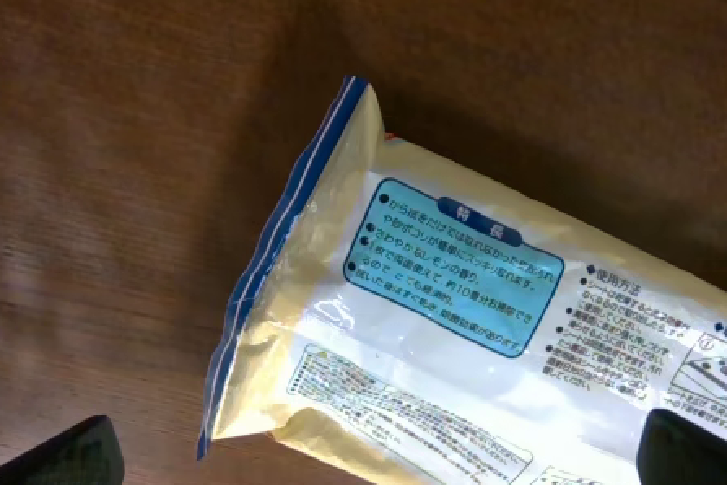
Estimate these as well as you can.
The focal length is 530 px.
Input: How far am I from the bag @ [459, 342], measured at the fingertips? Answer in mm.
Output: 70 mm
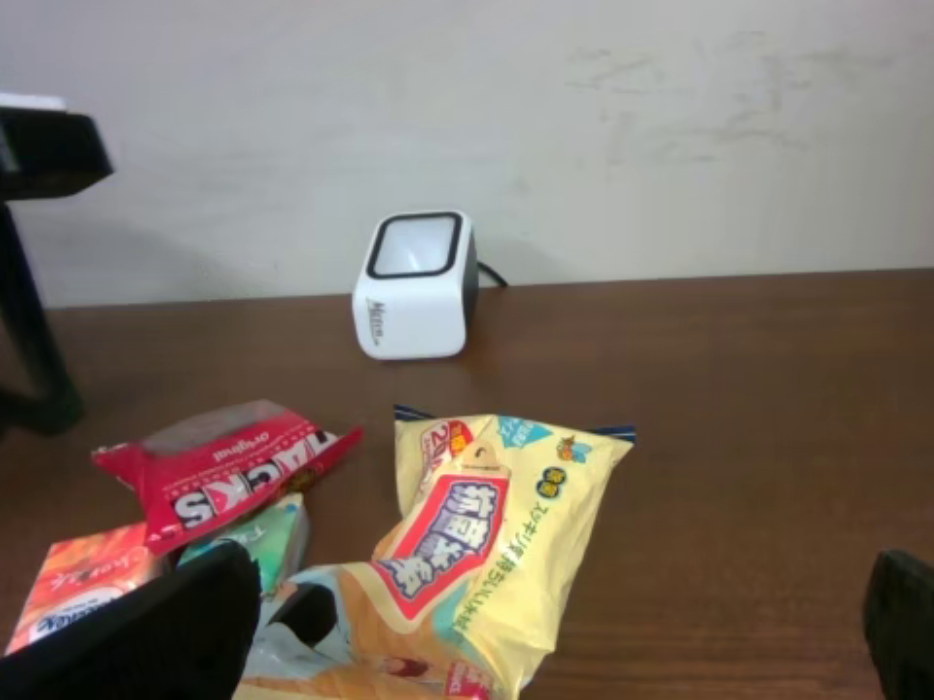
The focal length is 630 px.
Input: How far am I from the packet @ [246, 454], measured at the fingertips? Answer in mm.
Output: 306 mm
